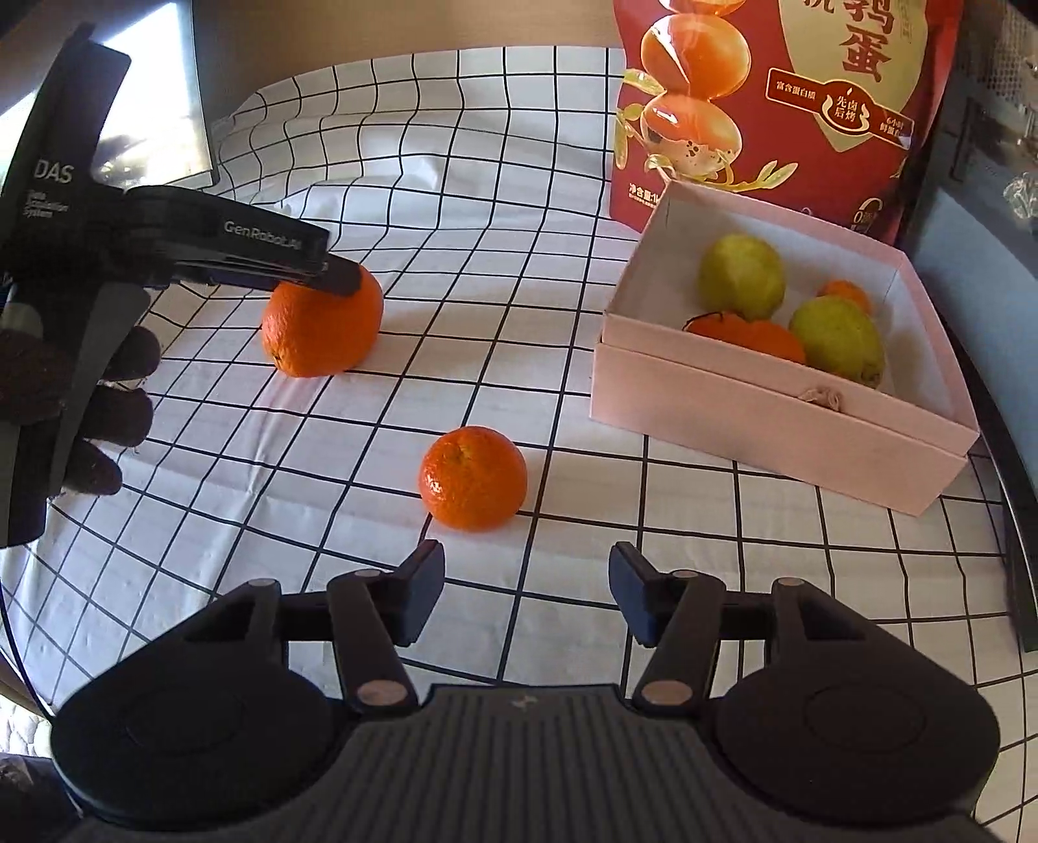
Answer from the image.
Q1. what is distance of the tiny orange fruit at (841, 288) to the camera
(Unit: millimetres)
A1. 277 mm.

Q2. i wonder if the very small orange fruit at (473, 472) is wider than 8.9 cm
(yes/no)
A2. No.

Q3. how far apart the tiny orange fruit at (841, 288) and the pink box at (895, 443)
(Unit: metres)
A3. 0.157 m.

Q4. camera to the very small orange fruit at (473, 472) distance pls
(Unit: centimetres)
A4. 19.1 cm.

